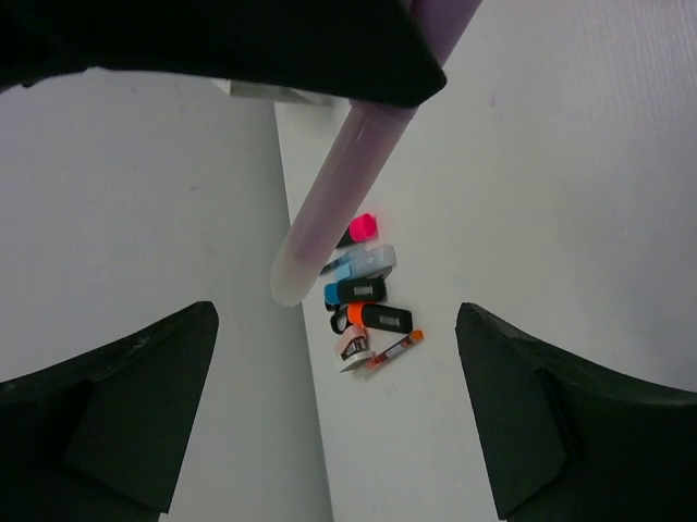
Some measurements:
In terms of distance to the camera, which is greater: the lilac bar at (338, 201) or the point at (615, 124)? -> Probably the point at (615, 124).
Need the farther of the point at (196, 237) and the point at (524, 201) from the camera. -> The point at (196, 237) is farther.
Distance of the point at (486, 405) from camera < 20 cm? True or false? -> True
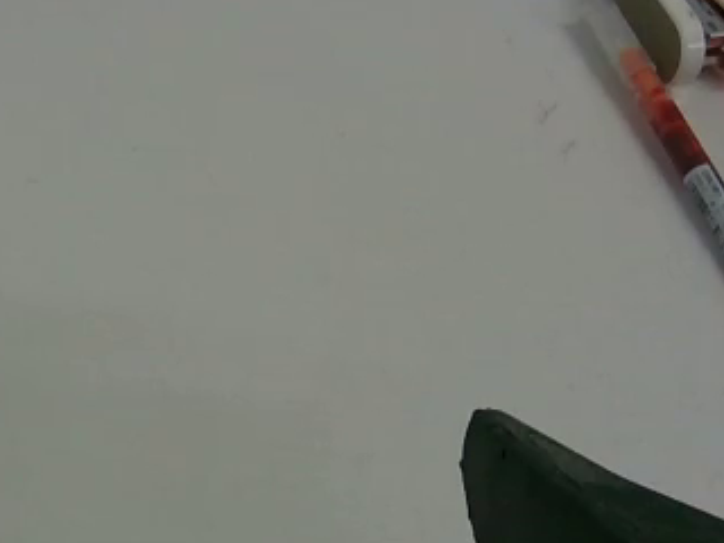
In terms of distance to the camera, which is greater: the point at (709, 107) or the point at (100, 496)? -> Probably the point at (709, 107).
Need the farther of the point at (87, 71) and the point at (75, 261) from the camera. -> The point at (87, 71) is farther.
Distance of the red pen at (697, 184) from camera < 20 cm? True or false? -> False
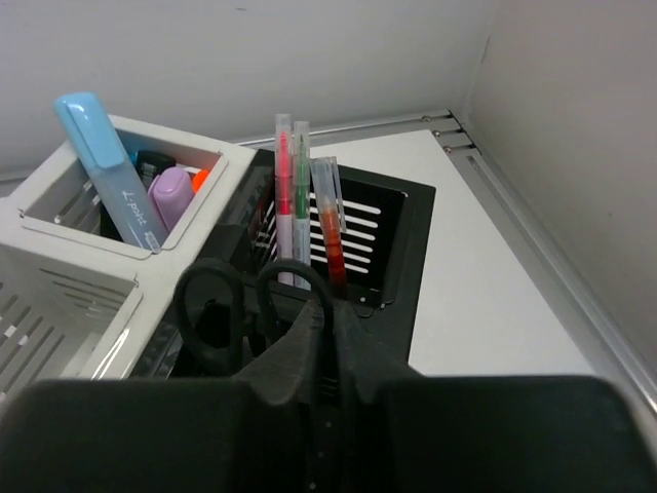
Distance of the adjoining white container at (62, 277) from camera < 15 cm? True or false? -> False
